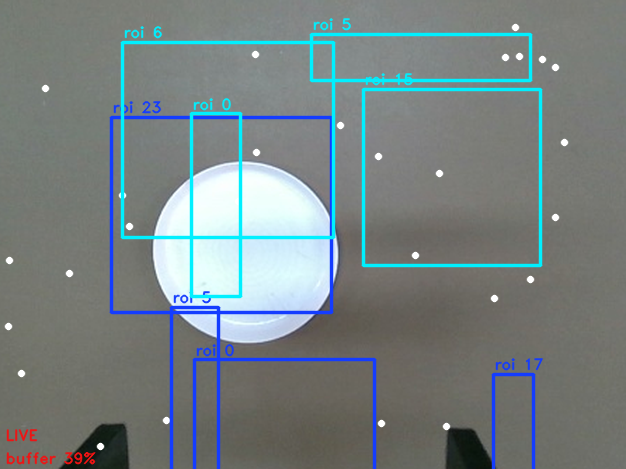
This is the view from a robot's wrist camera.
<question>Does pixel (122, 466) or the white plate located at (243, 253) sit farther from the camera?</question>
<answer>The white plate located at (243, 253).</answer>
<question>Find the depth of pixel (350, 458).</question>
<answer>23.1 inches.</answer>
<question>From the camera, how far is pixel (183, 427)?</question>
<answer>23.2 inches.</answer>
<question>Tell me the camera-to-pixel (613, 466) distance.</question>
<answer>22.5 inches.</answer>
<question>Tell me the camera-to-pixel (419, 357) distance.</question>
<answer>22.3 inches.</answer>
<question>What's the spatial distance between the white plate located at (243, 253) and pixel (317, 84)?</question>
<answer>7.2 inches.</answer>
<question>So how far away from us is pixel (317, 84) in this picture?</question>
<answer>20.8 inches.</answer>
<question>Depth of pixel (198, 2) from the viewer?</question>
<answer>20.5 inches.</answer>
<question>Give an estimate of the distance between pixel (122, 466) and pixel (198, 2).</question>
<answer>18.6 inches.</answer>
